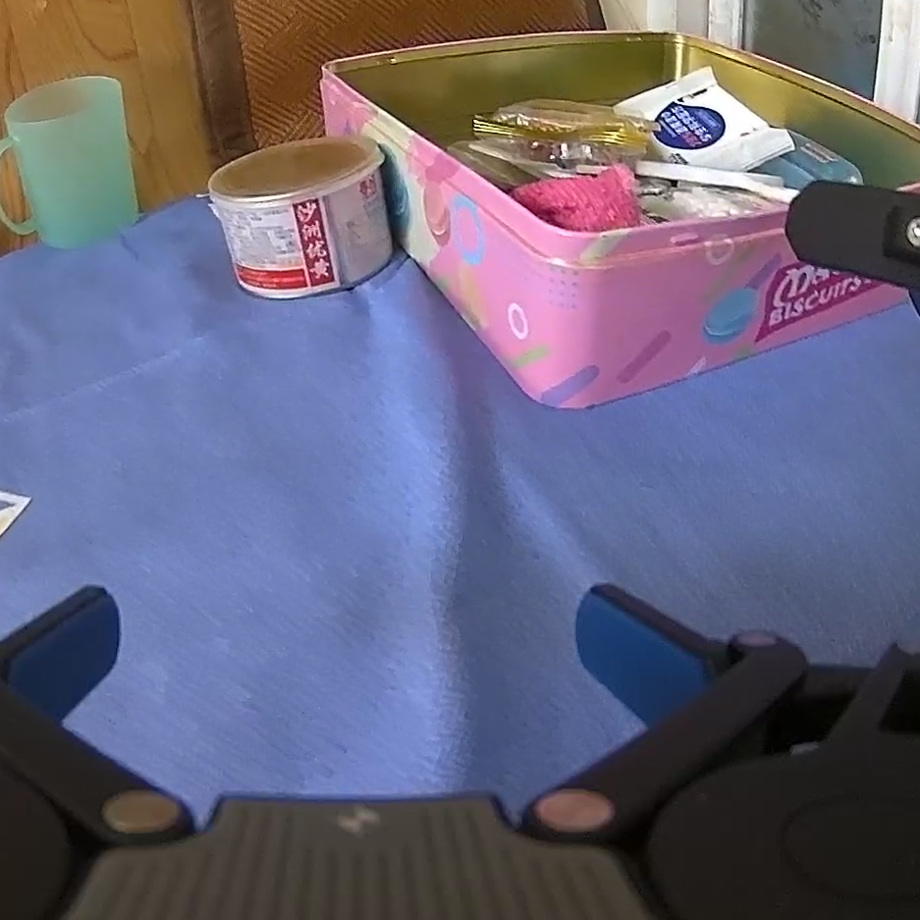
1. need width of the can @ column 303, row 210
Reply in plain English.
The width of the can @ column 303, row 210 is 0.08 m.
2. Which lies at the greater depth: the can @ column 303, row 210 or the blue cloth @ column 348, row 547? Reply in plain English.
As for the can @ column 303, row 210 and the blue cloth @ column 348, row 547, the farther away is the can.
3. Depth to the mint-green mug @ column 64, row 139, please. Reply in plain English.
Looking through the camera, the mint-green mug @ column 64, row 139 is about 0.40 m away.
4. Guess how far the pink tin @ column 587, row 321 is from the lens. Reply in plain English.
In camera coordinates, the pink tin @ column 587, row 321 has a depth of 0.23 m.
